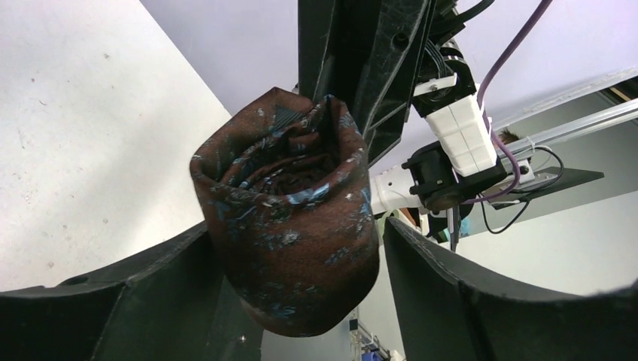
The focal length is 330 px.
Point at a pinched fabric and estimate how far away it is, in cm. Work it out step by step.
Location: (280, 165)
Endpoints: (258, 98), (331, 327)
Span in the image = √((331 - 258)² + (327 - 98)²) = 240 px
Real span ≈ 9.0 cm
Depth = focal length × real span / span in the image = 330 × 9.0 / 240 = 12.4 cm
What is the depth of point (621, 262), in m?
2.23
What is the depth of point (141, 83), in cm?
53.8
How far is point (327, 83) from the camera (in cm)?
16.7
